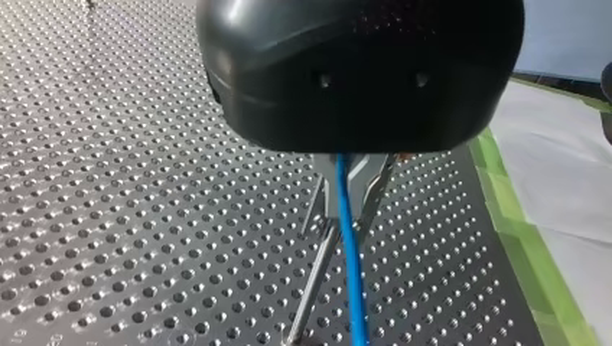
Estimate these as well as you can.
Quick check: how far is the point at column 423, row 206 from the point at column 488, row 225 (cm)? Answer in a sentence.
The 3D distance between the point at column 423, row 206 and the point at column 488, row 225 comes to 6.7 cm.
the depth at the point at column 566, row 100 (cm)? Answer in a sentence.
From the lens, the point at column 566, row 100 is about 80.0 cm away.
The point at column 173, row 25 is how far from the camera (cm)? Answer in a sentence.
The distance between the lens and the point at column 173, row 25 is 64.9 cm.
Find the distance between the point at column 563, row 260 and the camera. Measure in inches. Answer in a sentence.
Relative to the camera, the point at column 563, row 260 sits at a depth of 16.7 in.
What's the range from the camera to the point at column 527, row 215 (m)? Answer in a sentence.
Along the camera's viewing axis, the point at column 527, row 215 is 0.469 m out.
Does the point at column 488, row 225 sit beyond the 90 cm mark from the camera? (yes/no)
no
